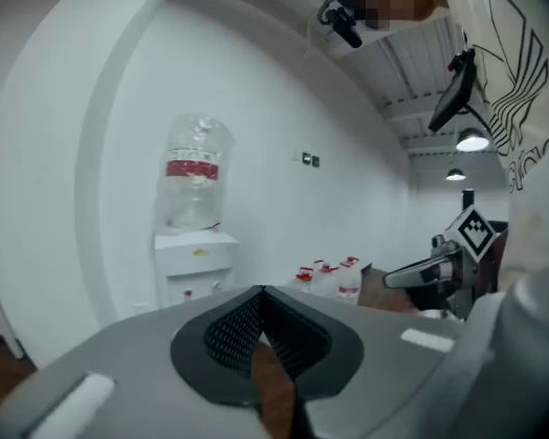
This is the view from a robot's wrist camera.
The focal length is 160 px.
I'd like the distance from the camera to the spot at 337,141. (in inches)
54.7

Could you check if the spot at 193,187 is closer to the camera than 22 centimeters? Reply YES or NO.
NO.

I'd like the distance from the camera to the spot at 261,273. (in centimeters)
106.9

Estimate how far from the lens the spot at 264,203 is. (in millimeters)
1005

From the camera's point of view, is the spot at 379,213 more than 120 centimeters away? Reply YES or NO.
YES.

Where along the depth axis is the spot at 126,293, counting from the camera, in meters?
0.591

